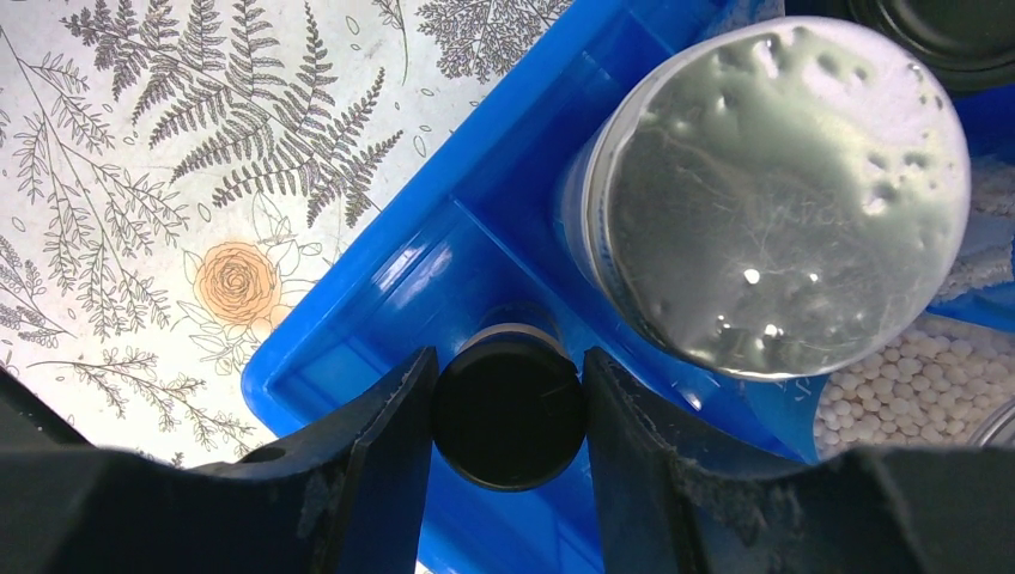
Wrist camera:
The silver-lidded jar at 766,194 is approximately 5.7 cm in width.
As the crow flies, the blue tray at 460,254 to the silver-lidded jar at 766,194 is 16.7 cm.
